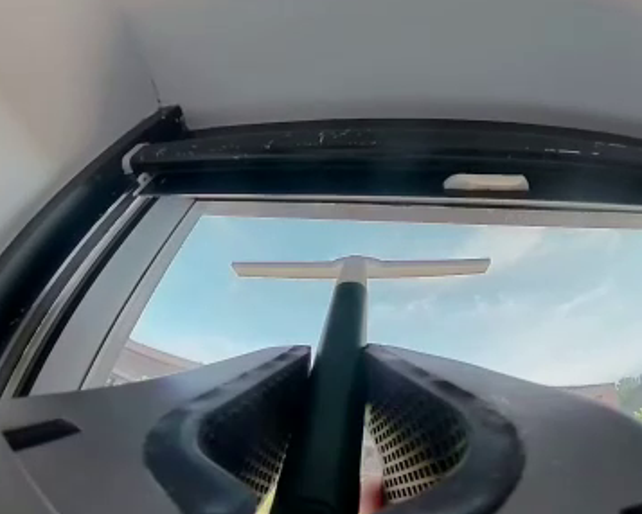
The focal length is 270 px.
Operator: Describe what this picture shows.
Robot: A gripper holds a T-shaped tool with a dark green handle and a pale crossbar in front of a window with blue sky outside.
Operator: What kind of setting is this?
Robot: Indoors, facing a window
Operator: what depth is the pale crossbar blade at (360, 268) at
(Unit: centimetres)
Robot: 15.9
